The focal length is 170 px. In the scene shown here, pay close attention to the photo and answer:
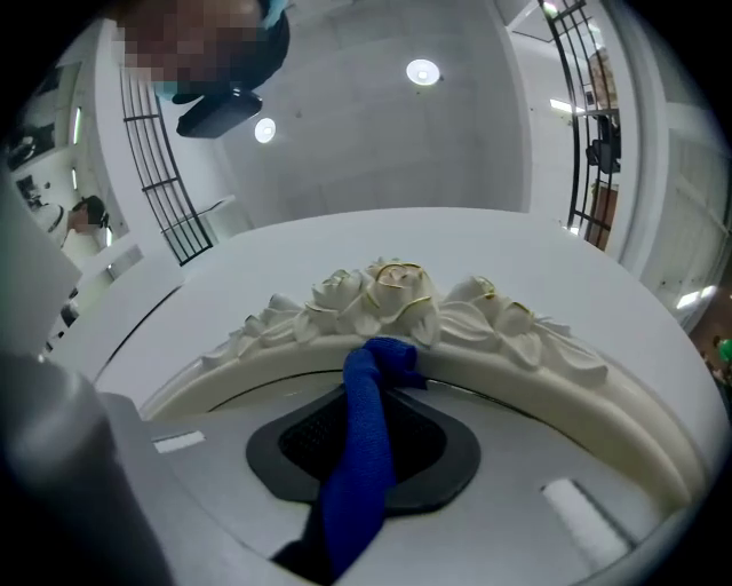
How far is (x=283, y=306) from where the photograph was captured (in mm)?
143

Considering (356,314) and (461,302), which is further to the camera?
(356,314)

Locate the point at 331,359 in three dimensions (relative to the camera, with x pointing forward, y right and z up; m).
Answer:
(0.126, -0.026, -0.048)

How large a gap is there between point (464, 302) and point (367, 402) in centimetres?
8.3

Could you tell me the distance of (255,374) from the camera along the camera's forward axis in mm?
125

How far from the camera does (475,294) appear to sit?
0.325 ft

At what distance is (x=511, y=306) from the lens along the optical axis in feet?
0.283

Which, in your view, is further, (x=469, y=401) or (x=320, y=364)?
(x=320, y=364)

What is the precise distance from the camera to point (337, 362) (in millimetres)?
126

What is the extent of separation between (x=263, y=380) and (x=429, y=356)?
13.4 cm

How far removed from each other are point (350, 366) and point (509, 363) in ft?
0.309

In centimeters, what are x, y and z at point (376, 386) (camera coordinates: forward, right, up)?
(9.5, 0.7, -5.3)

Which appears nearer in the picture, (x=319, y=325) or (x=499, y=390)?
(x=499, y=390)

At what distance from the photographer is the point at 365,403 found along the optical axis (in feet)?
0.276

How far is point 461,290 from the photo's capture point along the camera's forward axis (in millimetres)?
105

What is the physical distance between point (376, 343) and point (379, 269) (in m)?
0.059

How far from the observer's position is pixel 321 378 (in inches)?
5.33
